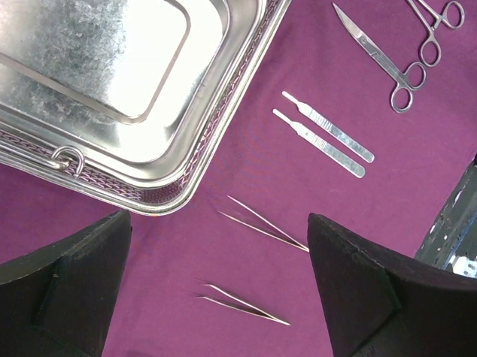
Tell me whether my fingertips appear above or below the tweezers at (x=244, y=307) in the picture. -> above
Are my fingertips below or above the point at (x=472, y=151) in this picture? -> below
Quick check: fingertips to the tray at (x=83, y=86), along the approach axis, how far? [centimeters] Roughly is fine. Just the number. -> 11
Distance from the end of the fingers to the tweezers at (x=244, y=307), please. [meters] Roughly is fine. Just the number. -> 0.20
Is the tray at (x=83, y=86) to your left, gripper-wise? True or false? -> true
